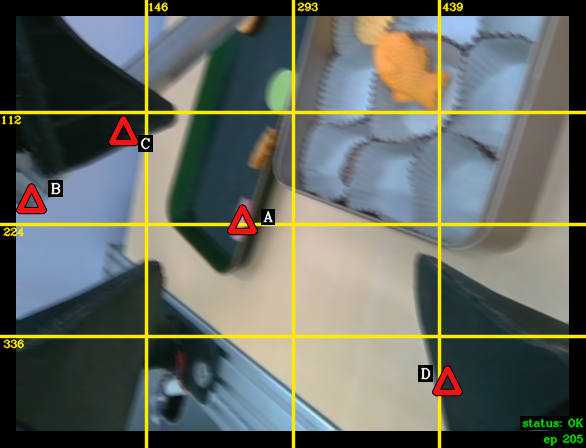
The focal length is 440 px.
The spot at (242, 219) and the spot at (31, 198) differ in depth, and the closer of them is the spot at (31, 198).
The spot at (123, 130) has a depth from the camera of 23 centimeters.
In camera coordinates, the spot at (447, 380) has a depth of 12 centimeters.
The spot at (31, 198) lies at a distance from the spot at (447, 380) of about 21 centimeters.
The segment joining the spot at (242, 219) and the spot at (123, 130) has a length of 22 centimeters.
